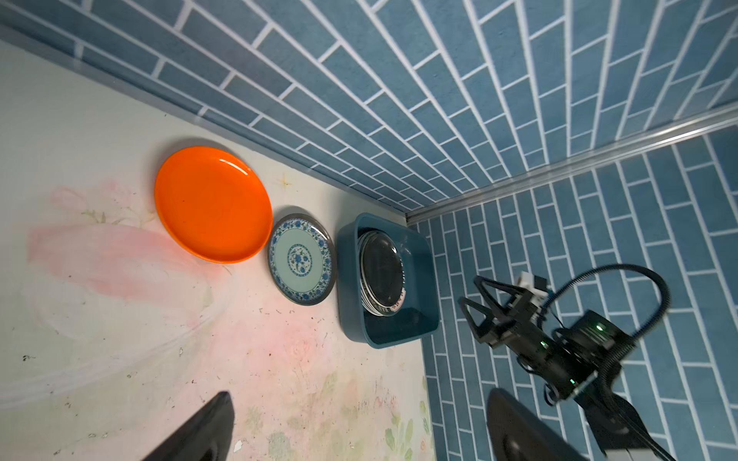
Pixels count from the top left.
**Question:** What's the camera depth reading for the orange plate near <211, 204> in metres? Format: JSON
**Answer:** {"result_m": 0.352}

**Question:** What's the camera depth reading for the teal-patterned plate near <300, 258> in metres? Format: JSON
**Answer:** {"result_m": 0.455}

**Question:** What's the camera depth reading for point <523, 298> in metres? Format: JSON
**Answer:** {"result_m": 0.401}

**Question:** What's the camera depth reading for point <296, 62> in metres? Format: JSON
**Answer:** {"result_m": 0.315}

